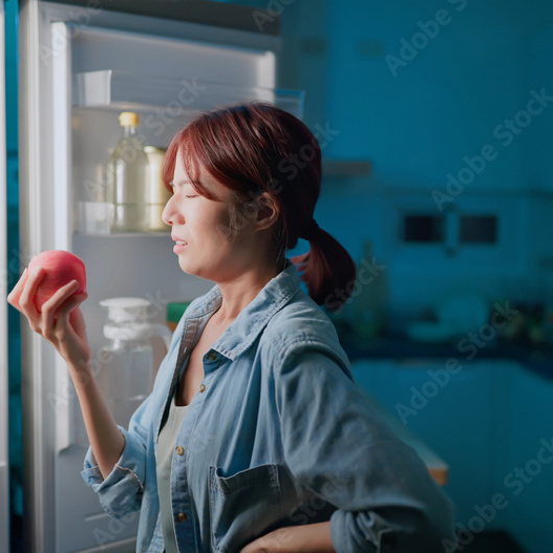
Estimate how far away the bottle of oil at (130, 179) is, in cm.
118.8
